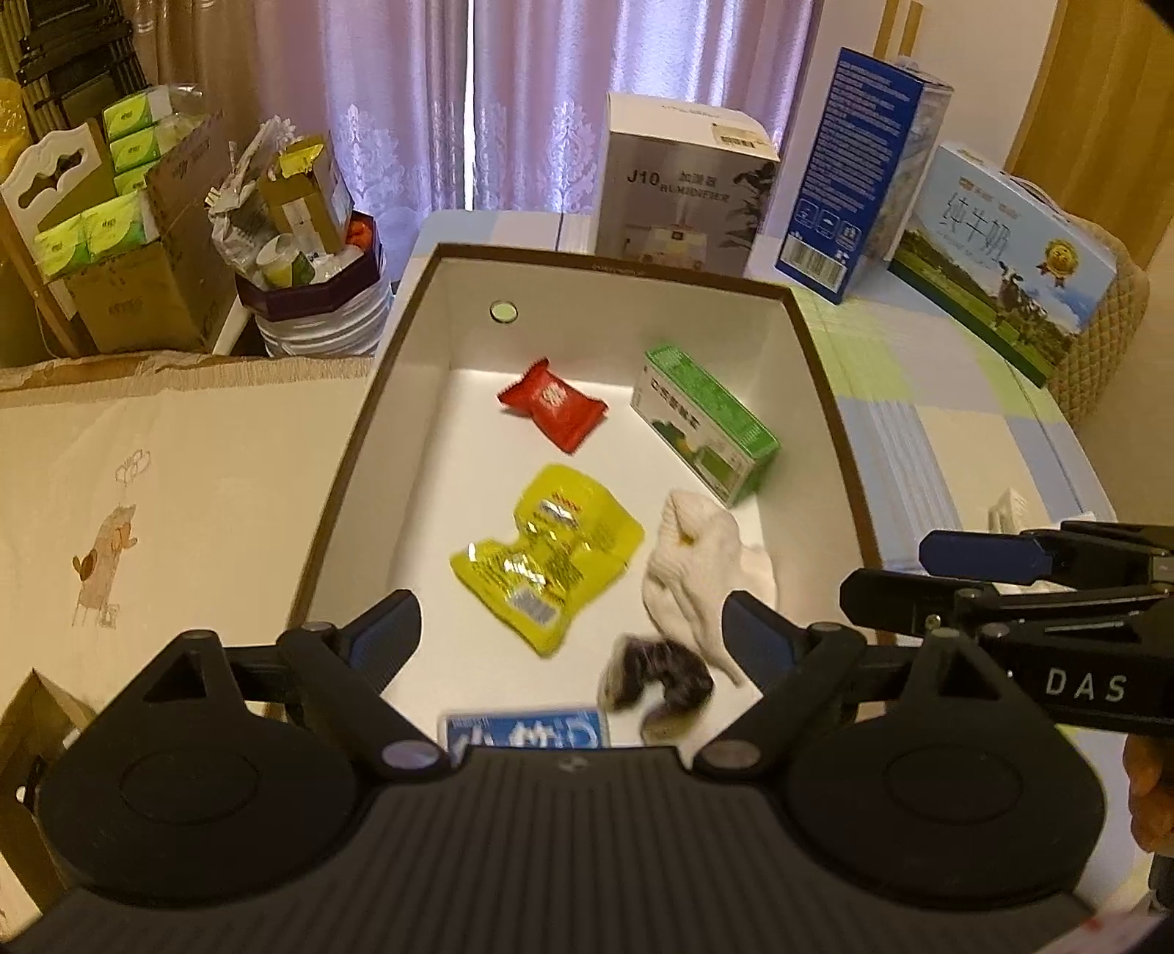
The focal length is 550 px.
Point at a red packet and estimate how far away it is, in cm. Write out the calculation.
Pixel: (564, 412)
Edges: (521, 378), (589, 431)
Span in the image = sqrt((589 - 521)**2 + (431 - 378)**2) = 86 px
Actual span ~ 6.2 cm
Depth = focal length * actual span / span in the image = 550 * 6.2 / 86 = 39.7 cm
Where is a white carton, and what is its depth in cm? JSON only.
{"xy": [687, 177], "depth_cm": 36.7}
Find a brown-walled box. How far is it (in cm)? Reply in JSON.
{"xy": [169, 293], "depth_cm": 72.8}
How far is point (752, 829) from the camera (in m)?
0.046
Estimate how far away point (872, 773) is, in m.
0.051
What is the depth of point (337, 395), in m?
0.768
